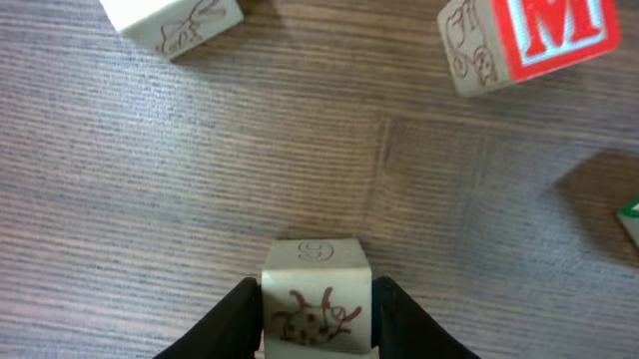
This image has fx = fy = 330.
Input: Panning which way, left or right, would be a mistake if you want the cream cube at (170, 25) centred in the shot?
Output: right
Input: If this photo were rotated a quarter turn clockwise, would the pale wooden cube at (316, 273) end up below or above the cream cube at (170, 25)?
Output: below
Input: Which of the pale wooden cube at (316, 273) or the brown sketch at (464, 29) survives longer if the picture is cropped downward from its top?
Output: the pale wooden cube
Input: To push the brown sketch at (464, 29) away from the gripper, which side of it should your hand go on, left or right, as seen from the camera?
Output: left
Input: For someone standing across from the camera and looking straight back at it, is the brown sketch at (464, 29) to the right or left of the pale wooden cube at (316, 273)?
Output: left
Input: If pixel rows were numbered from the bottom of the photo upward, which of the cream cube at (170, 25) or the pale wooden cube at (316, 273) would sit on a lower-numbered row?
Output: the pale wooden cube
